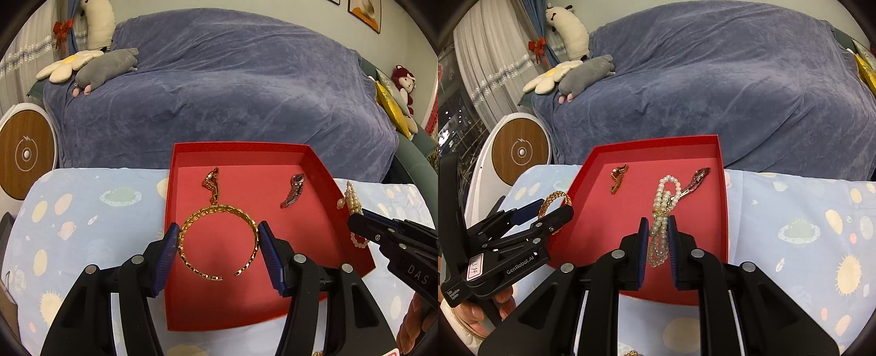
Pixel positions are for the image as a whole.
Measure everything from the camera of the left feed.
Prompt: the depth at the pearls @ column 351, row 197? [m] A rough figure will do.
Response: 0.13 metres

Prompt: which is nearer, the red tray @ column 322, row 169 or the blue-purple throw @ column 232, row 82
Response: the red tray

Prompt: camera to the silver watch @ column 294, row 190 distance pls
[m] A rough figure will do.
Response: 0.26 metres

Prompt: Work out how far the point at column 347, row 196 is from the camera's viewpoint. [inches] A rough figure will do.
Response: 5 inches

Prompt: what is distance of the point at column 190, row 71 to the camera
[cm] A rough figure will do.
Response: 77 centimetres

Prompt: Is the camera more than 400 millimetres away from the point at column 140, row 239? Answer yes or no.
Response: no

